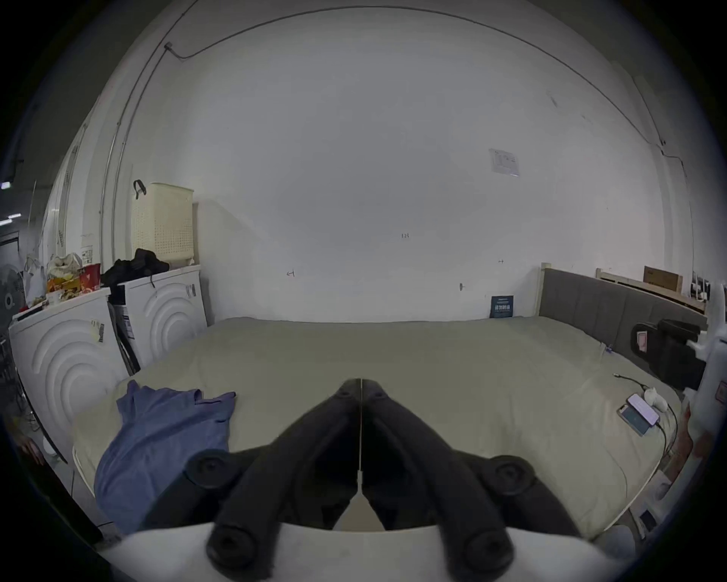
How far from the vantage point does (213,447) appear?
0.313m

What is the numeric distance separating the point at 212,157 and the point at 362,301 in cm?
140.6

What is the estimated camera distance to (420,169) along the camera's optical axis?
3.403ft

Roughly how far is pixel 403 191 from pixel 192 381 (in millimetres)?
1269

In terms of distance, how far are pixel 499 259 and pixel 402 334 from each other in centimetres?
76.3

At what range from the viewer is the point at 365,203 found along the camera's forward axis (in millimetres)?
1088

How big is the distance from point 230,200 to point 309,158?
559 mm

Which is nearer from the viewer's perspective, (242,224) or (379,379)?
(379,379)

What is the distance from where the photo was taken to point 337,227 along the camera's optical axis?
1.118 metres

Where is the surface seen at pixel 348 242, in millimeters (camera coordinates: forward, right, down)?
(1132, -86, -266)

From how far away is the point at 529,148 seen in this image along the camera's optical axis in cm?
94.3

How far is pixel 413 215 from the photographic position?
1.092 m

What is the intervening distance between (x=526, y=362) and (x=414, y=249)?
77.7cm

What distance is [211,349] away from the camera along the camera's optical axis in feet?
2.473

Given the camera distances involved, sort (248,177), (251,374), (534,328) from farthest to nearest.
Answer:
(248,177) → (534,328) → (251,374)

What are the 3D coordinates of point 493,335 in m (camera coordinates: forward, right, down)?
(0.882, 0.610, 0.206)

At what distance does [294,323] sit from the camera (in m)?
1.128

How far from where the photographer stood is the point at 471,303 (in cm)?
117.8

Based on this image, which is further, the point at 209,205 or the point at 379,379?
the point at 209,205

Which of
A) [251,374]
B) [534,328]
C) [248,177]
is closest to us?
[251,374]

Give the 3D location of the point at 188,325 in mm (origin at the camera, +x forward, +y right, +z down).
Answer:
(942, -993, 187)

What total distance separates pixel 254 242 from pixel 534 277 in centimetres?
177.8
